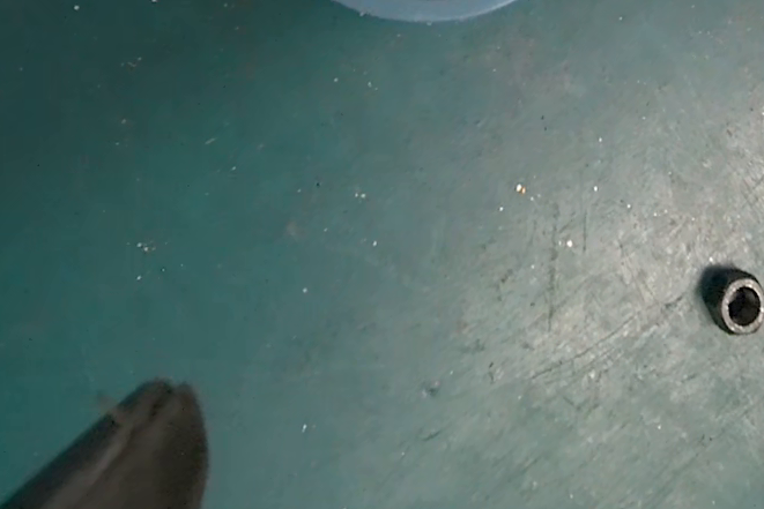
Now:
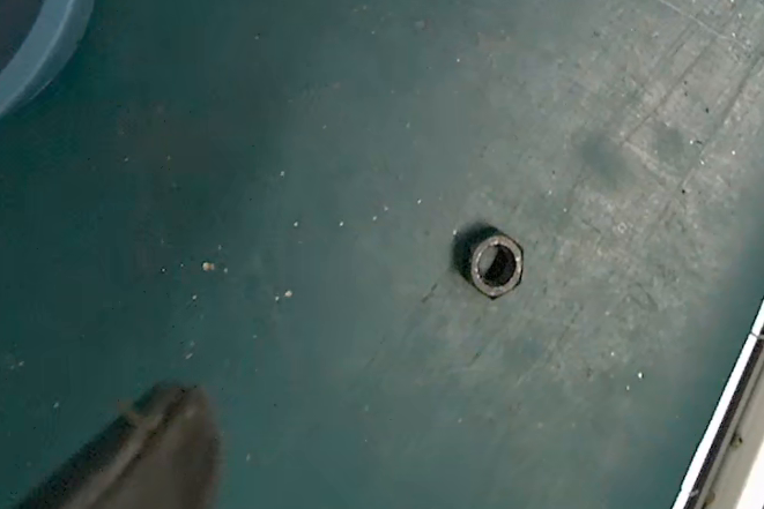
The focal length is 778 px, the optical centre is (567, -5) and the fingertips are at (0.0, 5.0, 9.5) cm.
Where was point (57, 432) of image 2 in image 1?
[365, 267]
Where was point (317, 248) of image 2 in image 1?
[604, 217]
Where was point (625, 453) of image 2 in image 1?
out of view
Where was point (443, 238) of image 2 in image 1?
[700, 260]
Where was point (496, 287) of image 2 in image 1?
[736, 325]
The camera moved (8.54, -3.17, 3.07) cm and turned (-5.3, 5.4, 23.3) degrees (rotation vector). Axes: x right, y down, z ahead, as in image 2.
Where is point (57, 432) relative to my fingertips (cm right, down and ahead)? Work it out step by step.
Match in image 1: (365, 267)
Lens distortion: small
Without the rotation = (365, 267) rotated by (5.3, -5.4, -23.3) degrees = (405, 266)
Parallax in x = 405 − 57 = 348 px
Pixels from centre = 405 − 567 = -162 px
Depth = (focal length × move right − pixels from centre × move ahead) / parallax = (778 × 8.54 − (-162) × 3.07) / 348 = (6644.12 − (-497.34)) / 348 = 7141.46 / 348 = 20.5 cm
Right of the camera ≈ -13.5 cm
Down from the camera ≈ 10.8 cm
Offset = (right, down, depth) − fingertips = (-13.5, 10.8, 20.5) − (0.0, 5.0, 9.5) = (-13.5, 5.8, 11.0) cm
Between the fingers? no
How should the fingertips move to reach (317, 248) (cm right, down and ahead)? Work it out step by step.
Match in image 1: (604, 217)
Lens distortion: small
Without the rotation = (604, 217) rotated by (5.3, -5.4, -23.3) degrees = (601, 125)
Parallax in x = 601 − 317 = 284 px
Pixels from centre = 601 − 567 = 34 px
Depth = (focal length × move right − pixels from centre × move ahead) / parallax = (778 × 8.54 − 34 × 3.07) / 284 = (6644.12 − 104.38) / 284 = 6539.74 / 284 = 23.0 cm
Right of the camera ≈ -7.4 cm
Down from the camera ≈ 7.0 cm
Offset = (right, down, depth) − fingertips = (-7.4, 7.0, 23.0) − (0.0, 5.0, 9.5) = (-7.4, 2.0, 13.5) cm
Between the fingers? no
